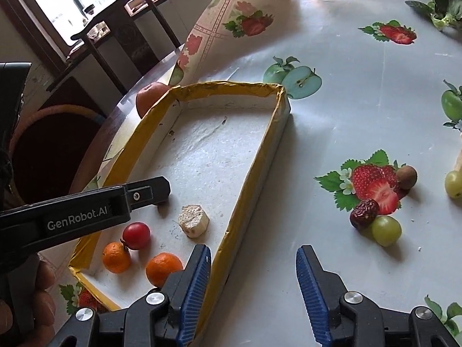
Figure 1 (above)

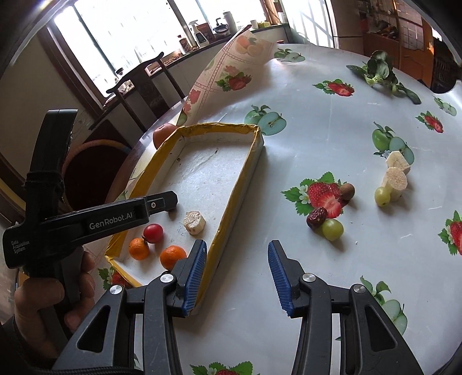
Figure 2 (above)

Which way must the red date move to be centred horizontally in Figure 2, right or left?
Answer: left
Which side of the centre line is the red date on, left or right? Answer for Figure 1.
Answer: right
